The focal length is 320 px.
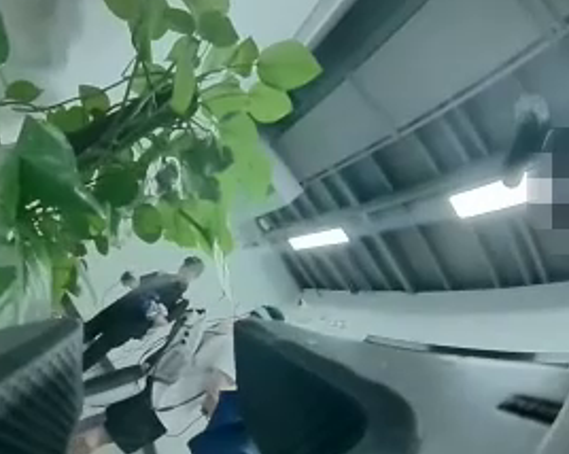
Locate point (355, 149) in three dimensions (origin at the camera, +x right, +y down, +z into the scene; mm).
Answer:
(658, -677, 2959)

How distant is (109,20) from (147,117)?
0.387 meters

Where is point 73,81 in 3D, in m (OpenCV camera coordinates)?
(-0.637, -0.450, 0.774)

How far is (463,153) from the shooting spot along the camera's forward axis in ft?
8.768

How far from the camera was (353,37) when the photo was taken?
255.4 centimetres

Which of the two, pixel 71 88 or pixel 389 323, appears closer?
pixel 71 88

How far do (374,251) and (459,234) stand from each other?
3.897 ft

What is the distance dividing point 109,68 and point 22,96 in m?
0.369

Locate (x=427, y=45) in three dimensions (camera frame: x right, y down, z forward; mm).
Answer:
(1005, -1112, 1953)

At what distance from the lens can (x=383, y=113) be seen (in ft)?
8.252

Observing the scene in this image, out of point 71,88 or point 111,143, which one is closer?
point 111,143

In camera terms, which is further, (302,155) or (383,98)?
(302,155)

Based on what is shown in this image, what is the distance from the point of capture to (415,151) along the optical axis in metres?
2.993

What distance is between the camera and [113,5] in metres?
0.488

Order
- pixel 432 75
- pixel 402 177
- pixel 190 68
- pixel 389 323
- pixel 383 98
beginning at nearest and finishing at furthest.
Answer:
pixel 190 68 < pixel 432 75 < pixel 383 98 < pixel 402 177 < pixel 389 323

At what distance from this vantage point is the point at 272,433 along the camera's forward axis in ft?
0.364

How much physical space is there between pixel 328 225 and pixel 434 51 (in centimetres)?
275.5

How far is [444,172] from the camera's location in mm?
2907

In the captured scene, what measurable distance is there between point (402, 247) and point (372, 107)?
72.21 inches

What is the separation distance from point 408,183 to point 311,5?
2084 millimetres

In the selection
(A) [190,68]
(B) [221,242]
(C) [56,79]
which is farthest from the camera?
(C) [56,79]

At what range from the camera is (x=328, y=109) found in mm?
2863

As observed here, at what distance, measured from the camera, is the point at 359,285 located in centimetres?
487.1
